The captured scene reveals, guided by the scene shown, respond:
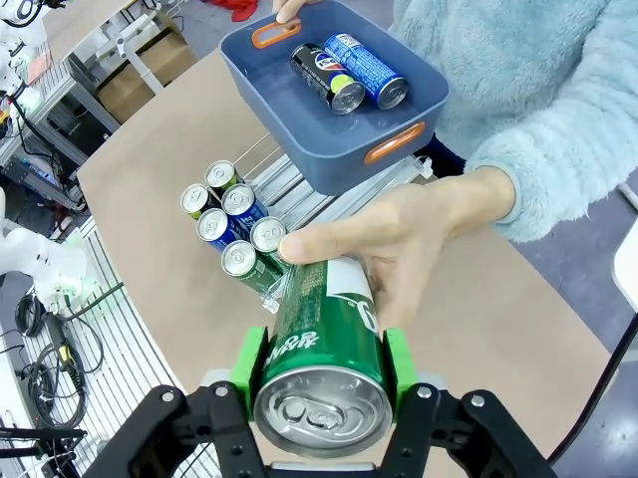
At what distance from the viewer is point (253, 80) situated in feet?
1.59

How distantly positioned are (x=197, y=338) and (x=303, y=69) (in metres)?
0.48

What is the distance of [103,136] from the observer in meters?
1.78

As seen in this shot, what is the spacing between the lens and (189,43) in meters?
2.25

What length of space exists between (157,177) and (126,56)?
1.18 metres

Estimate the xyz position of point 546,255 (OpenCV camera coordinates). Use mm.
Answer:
(1026, 31, 1383)

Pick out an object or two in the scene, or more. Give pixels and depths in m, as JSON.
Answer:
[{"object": "blue can", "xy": [366, 70], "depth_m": 0.417}, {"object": "Pepsi can", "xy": [328, 79], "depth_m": 0.417}]

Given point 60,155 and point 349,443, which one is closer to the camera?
point 349,443

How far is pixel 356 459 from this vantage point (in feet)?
1.62

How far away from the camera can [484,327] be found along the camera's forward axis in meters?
0.52

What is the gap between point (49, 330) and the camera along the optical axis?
780 millimetres

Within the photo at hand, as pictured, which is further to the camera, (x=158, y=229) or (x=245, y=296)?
(x=158, y=229)

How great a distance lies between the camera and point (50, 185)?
162.0 centimetres

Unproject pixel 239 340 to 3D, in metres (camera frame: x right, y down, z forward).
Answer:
(-0.135, 0.158, 0.594)

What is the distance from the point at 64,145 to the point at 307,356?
6.721 feet

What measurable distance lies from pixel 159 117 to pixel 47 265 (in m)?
0.48

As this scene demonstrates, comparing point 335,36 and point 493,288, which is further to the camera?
point 493,288

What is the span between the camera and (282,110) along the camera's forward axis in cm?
45.6
